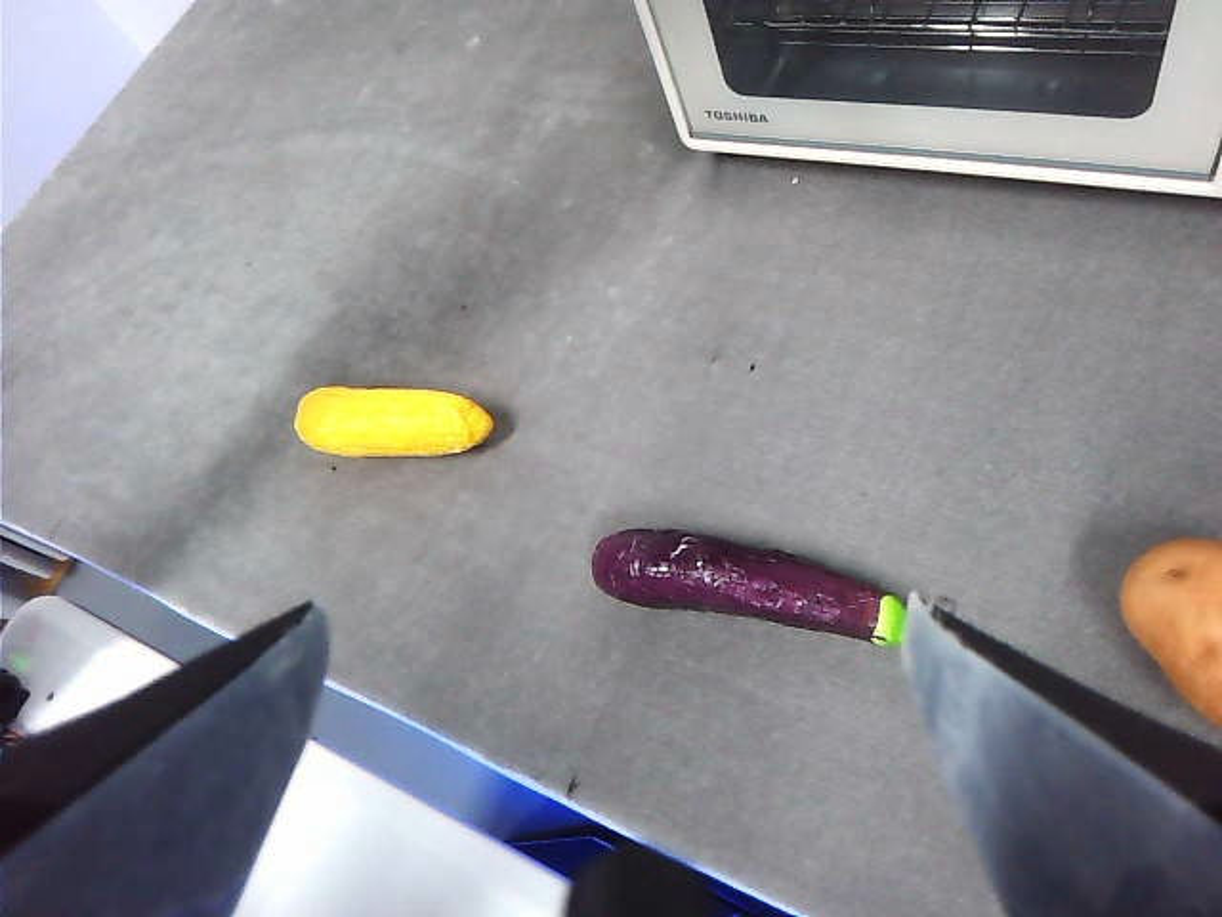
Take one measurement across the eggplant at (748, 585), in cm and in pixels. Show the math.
Actual size ≈ 3.3 cm
Edges: (744, 615), (755, 547)
Size in the image = √((755 - 744)² + (615 - 547)²) = 69 px
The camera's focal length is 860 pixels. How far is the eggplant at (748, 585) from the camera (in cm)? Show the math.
Depth = focal length · actual size / size in the image = 860 · 3.3 / 69 = 41.1 cm
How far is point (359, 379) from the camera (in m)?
0.591
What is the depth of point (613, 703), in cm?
43.3
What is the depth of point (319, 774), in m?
0.465
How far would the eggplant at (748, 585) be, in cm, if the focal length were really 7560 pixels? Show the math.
Depth = focal length · actual size / size in the image = 7560 · 3.3 / 69 = 361.6 cm
